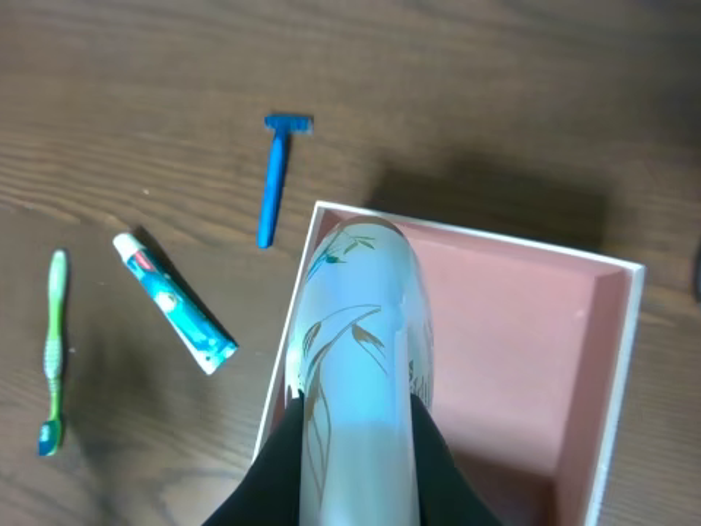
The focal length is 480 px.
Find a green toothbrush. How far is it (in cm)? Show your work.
Location: (50, 431)
Opposite edges: (50, 455), (62, 250)
Apparent size = √((62 - 50)² + (455 - 250)²) = 205 px
Actual size ≈ 18.5 cm
Depth = focal length · actual size / apparent size = 480 · 18.5 / 205 = 43.3 cm
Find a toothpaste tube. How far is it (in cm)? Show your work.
Location: (209, 344)
Opposite edges: (114, 244), (224, 362)
Apparent size = √((224 - 114)² + (362 - 244)²) = 161 px
Actual size ≈ 14.4 cm
Depth = focal length · actual size / apparent size = 480 · 14.4 / 161 = 42.9 cm
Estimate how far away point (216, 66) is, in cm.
43.2
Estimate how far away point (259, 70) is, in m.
0.421
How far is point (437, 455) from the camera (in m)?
0.071
